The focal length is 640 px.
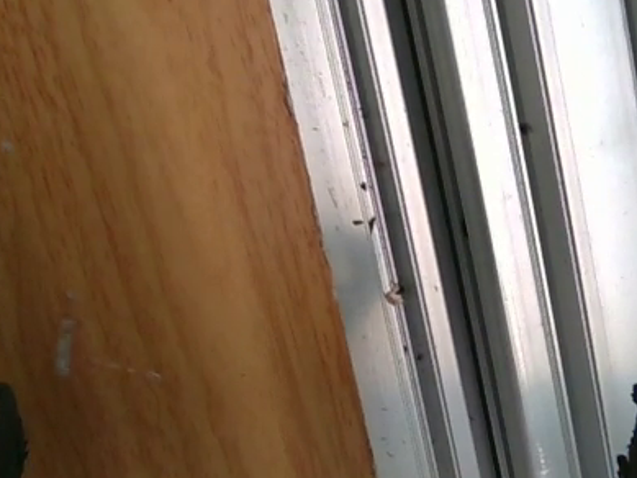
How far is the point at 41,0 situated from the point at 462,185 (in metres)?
0.095

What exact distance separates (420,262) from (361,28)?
56 mm

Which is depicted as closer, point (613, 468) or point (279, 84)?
point (279, 84)

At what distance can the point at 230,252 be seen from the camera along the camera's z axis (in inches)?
5.31

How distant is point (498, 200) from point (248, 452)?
7.7 centimetres

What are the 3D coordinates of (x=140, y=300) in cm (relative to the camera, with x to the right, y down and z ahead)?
(-3.7, 1.3, 13.4)

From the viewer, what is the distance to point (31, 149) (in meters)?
0.126

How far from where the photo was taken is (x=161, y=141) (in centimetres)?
12.9

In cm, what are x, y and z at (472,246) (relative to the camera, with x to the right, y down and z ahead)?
(3.5, 0.2, 14.5)

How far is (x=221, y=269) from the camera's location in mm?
135

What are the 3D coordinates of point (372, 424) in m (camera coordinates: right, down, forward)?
(0.013, 0.045, 0.157)

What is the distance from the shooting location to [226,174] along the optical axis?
0.132 m

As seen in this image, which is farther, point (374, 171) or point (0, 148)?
point (374, 171)

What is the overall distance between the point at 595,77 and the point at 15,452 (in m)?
0.131

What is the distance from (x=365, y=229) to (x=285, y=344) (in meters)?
0.032

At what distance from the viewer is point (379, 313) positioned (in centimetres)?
15.4

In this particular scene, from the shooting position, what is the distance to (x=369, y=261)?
15.1 centimetres

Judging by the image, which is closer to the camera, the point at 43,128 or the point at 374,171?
the point at 43,128

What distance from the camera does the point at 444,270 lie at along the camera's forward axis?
0.155 m

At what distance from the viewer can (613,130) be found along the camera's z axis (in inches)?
5.52

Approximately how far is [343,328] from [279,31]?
0.066m
